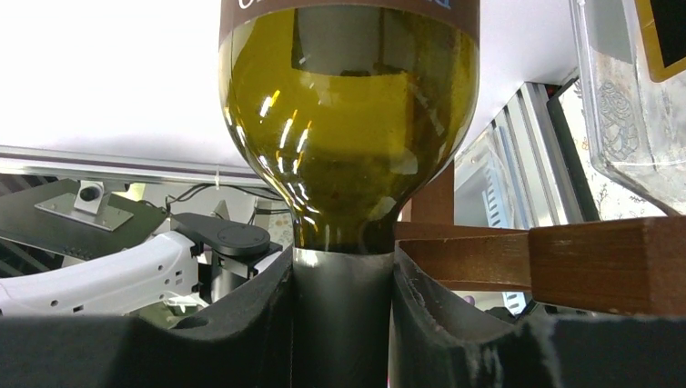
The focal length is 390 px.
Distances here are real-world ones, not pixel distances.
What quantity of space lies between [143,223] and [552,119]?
67.2 centimetres

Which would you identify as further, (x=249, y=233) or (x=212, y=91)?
(x=212, y=91)

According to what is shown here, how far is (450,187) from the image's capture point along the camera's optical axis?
7.21 inches

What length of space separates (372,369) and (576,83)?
0.419 meters

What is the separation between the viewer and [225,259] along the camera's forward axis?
408mm

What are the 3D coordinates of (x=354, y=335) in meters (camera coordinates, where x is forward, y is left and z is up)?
(0.103, -0.003, -0.037)

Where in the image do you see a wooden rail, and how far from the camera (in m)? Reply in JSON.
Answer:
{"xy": [594, 265], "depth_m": 0.063}

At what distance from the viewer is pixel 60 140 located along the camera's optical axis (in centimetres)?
57.8

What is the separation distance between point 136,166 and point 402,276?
626 millimetres

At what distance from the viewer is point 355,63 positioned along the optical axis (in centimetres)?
8.7

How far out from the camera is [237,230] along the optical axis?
448mm

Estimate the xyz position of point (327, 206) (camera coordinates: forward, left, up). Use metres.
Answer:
(0.102, 0.004, -0.003)

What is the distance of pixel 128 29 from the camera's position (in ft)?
1.334

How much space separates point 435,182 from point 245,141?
103mm

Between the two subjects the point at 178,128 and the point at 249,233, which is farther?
the point at 178,128

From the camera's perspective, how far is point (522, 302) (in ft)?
1.397

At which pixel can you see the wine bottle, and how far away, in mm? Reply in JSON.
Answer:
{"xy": [348, 129], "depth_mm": 90}

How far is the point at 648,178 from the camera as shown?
159 mm

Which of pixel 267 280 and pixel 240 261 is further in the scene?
pixel 240 261
